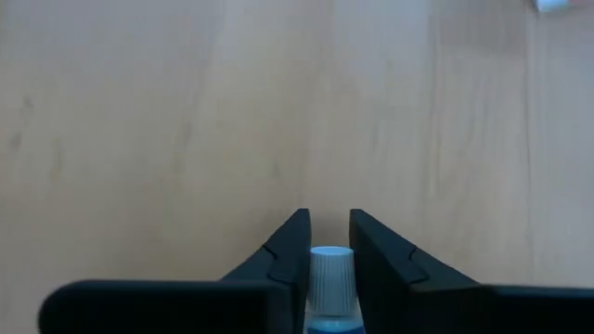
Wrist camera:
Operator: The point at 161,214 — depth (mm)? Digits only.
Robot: 111
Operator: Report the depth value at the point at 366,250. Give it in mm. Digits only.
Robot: 81
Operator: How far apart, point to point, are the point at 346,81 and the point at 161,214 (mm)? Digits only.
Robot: 92
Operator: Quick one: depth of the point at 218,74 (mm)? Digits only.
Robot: 126
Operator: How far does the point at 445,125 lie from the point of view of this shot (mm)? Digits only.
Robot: 127
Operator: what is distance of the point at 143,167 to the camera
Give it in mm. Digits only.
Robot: 115
